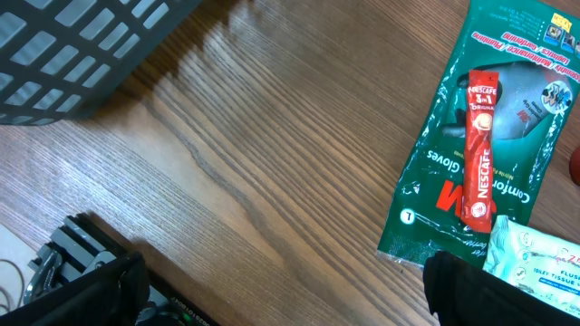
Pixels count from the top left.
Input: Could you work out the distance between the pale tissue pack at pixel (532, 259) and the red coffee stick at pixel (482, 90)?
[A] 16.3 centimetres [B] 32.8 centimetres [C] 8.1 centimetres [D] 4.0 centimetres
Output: A
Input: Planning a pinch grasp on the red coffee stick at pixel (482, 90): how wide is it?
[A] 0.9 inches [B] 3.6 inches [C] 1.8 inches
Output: A
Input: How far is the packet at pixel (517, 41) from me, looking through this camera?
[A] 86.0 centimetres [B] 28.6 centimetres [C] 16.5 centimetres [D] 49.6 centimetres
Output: B
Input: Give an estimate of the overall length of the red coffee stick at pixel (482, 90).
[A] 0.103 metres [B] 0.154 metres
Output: B
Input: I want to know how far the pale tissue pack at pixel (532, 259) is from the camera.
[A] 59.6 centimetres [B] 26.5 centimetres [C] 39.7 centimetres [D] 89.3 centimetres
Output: B
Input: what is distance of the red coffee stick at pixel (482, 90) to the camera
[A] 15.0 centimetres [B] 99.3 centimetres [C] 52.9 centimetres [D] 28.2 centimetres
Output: D
